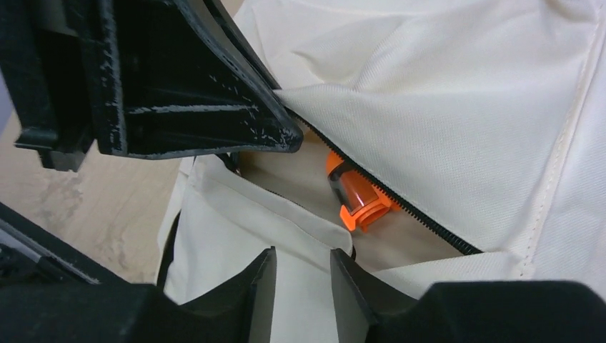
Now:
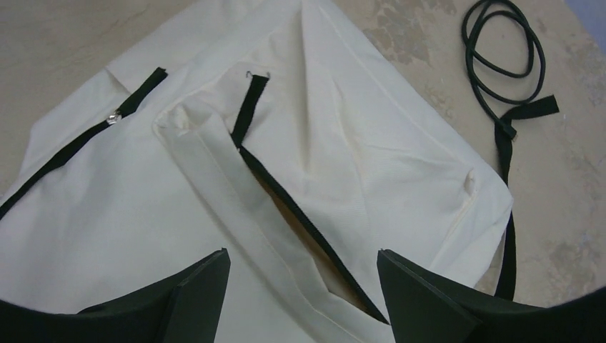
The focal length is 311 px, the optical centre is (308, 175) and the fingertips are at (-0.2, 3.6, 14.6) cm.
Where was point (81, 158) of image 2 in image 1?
[178, 244]
